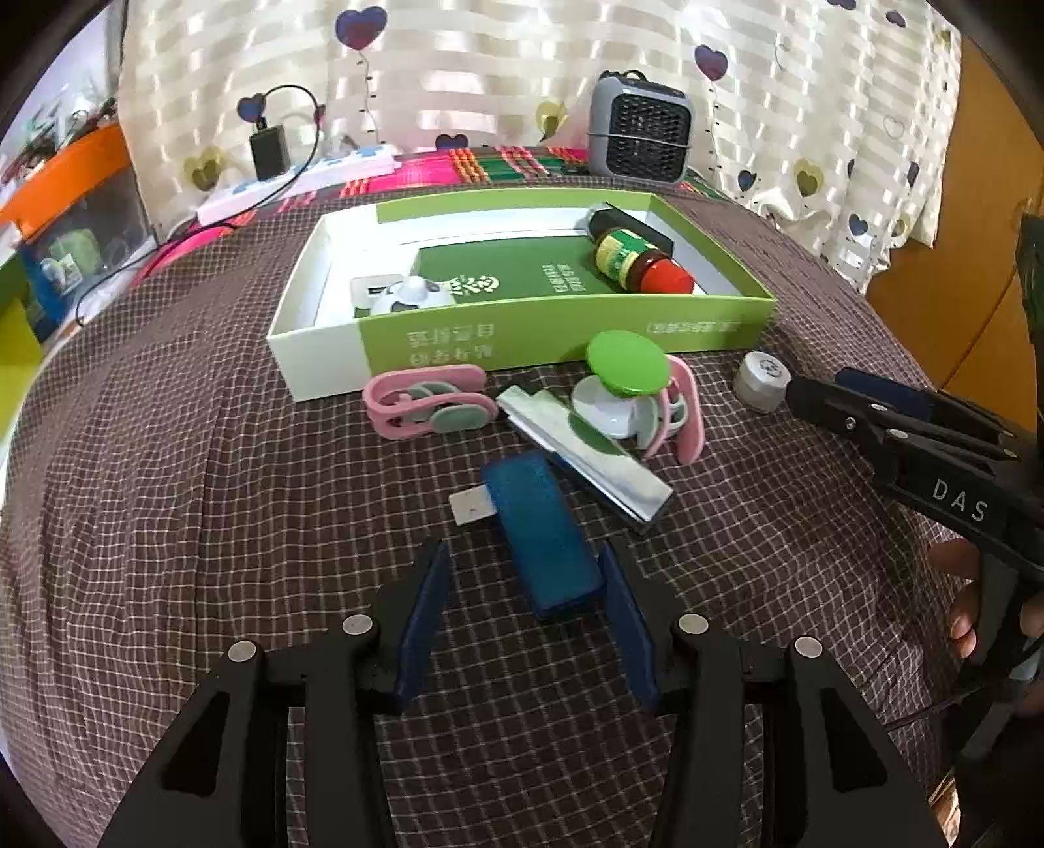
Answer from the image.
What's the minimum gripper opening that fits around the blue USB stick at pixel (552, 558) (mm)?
21 millimetres
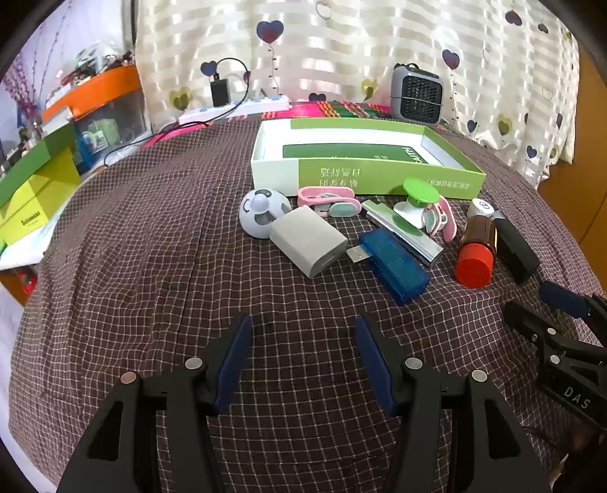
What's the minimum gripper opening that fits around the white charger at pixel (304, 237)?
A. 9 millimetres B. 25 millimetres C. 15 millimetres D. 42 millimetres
D.
